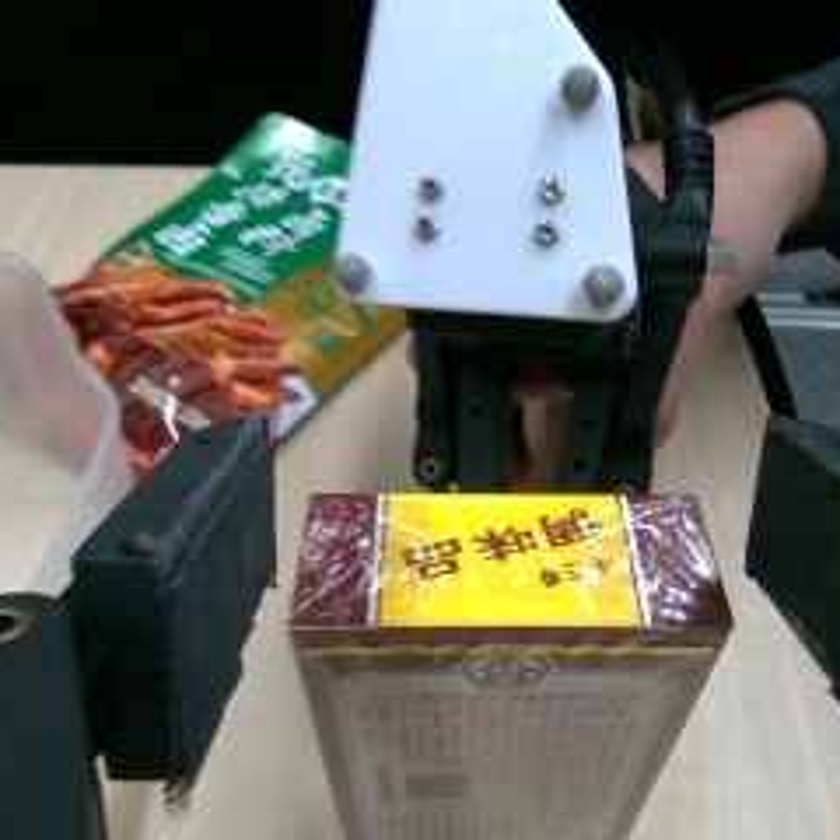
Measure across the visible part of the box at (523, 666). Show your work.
Physical size ≈ 4.8 cm
Edges: (299, 666), (712, 666)
Size in the image = 712 − 299 = 413 px
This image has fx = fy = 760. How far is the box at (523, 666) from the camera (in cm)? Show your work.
Depth = focal length × physical size / size in the image = 760 × 4.8 / 413 = 8.8 cm
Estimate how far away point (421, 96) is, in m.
0.135
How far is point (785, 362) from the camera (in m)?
1.249
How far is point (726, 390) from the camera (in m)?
0.308
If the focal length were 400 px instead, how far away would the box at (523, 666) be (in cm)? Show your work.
Depth = focal length × physical size / size in the image = 400 × 4.8 / 413 = 4.6 cm
